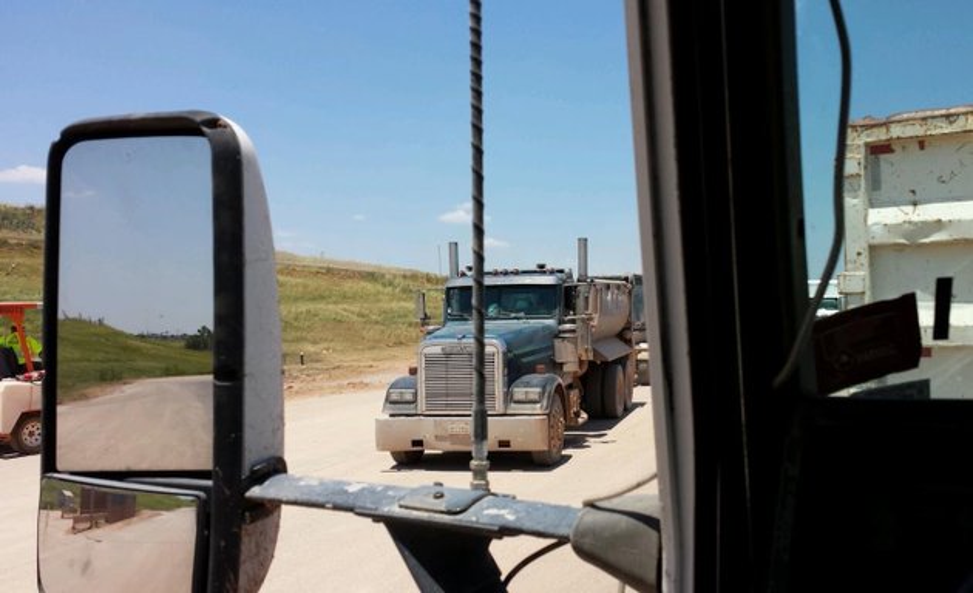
How wide must the gripper open to fit around the mirror housing at (232, 338)?
(A) 1.6 ft (B) 0.3 ft (C) 0.9 ft (D) 0.5 ft
Answer: C
How wide must the gripper open to fit around the black mirror frame?
(A) 0.5 ft (B) 0.7 ft
Answer: B
Quick one: depth of the black mirror frame?
(A) 5.1 ft (B) 2.3 ft
Answer: A
What's your best estimate of how long the black mirror frame is?
(A) 3.2 ft (B) 1.8 ft
Answer: B
